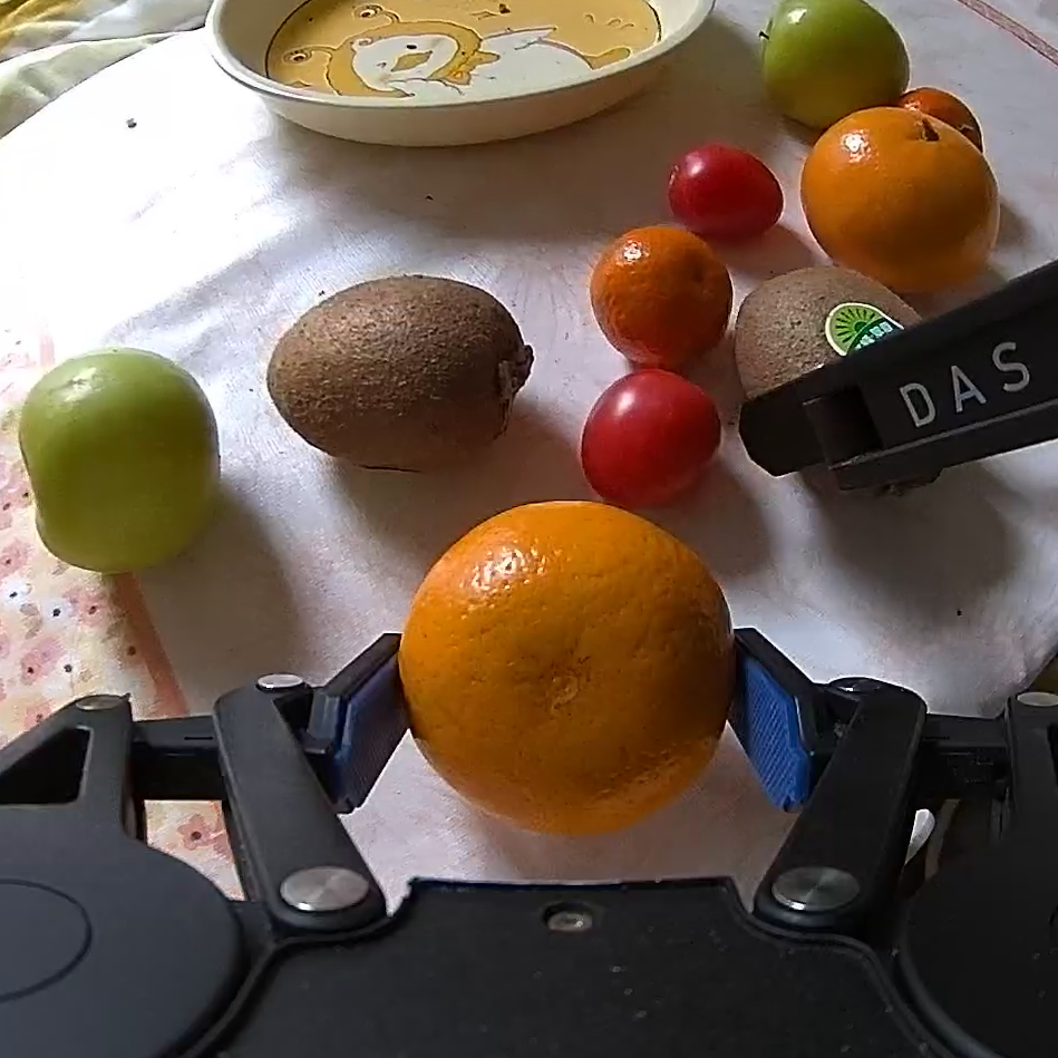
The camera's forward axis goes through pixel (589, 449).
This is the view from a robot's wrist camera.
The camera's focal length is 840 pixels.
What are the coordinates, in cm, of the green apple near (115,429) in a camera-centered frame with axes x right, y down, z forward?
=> (-10.1, -0.8, 16.5)
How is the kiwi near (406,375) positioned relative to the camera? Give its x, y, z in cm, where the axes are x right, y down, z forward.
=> (-3.5, -1.9, 17.7)
